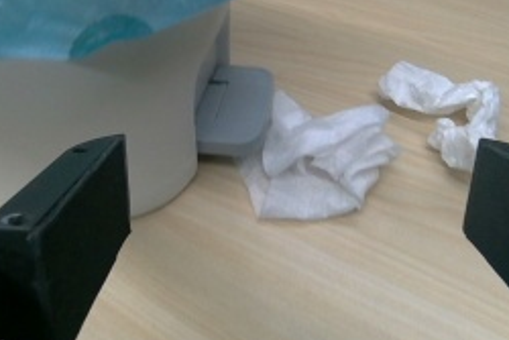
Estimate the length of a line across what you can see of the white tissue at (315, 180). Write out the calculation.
True size ~ 5.6 cm
Opposite edges: (309, 218), (326, 116)
Size in the image = sqrt((326 - 309)**2 + (218 - 116)**2) = 103 px
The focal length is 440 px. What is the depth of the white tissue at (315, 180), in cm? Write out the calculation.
Distance = focal length * true size / size in the image = 440 * 5.6 / 103 = 23.9 cm
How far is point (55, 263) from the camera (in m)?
0.07
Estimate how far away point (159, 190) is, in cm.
22.8
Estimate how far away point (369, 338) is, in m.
0.19
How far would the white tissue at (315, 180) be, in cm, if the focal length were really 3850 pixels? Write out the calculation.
Distance = focal length * true size / size in the image = 3850 * 5.6 / 103 = 209.3 cm
